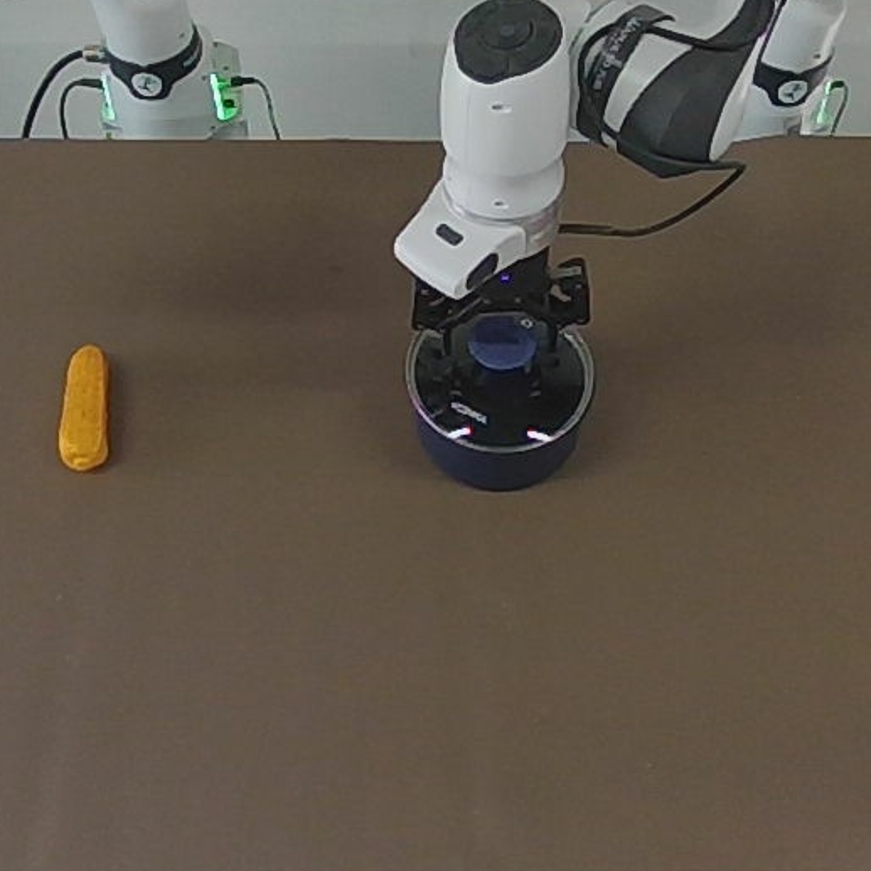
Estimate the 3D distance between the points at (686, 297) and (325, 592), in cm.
49.4
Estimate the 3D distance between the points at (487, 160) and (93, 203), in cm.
65.4
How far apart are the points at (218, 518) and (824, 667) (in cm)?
54.7
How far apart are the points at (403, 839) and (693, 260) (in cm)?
65.7
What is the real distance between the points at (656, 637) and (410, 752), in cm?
23.0
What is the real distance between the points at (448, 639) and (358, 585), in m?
0.094
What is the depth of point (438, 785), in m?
0.816
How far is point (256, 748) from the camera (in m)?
0.829
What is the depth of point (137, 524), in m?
0.944
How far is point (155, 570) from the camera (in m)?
0.919
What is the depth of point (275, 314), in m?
1.088
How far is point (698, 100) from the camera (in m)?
0.668
